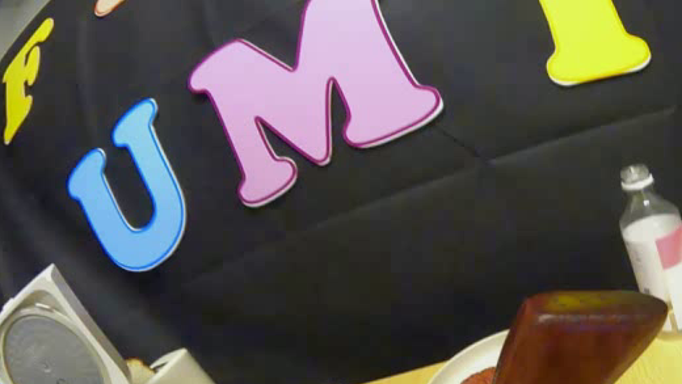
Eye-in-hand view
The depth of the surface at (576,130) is 0.50 m.
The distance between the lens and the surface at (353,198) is 0.62 m.
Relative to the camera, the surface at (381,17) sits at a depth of 0.57 m.
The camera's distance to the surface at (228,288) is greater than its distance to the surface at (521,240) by 0.17 m.
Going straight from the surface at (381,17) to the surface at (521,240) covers 0.43 m.
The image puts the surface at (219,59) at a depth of 0.66 m.
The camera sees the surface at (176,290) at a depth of 0.76 m.
